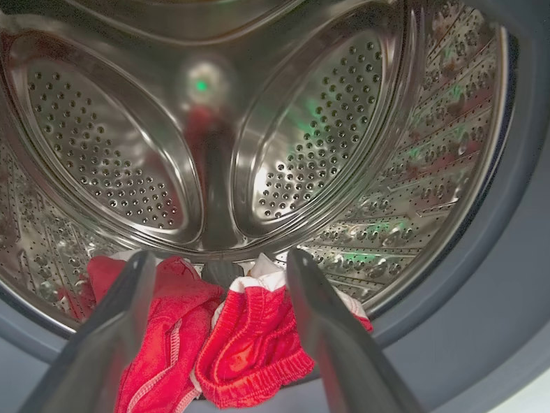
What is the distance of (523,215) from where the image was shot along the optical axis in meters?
0.17

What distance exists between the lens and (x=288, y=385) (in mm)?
230

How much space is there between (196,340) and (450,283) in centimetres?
15.9

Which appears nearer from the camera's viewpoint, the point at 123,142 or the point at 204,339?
the point at 204,339

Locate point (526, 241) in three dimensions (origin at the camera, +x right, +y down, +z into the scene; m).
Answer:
(0.113, 0.016, 0.169)

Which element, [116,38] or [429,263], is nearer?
[429,263]

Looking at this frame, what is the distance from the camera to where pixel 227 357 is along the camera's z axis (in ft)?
0.72

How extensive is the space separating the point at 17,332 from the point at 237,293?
5.45 inches

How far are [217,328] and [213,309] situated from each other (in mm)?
26

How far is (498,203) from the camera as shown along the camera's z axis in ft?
0.60

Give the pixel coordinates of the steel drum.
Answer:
[206, 135]

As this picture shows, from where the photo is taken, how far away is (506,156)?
0.18m

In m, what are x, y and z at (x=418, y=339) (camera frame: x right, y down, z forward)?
(0.081, 0.076, 0.208)

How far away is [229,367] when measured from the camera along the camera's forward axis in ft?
0.71

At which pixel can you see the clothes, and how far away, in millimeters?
(247, 352), 224 millimeters

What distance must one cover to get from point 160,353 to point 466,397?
0.560ft

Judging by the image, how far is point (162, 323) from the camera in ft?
0.73

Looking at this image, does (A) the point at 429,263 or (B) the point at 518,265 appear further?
(A) the point at 429,263

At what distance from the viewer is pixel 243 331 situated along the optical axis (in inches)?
8.79
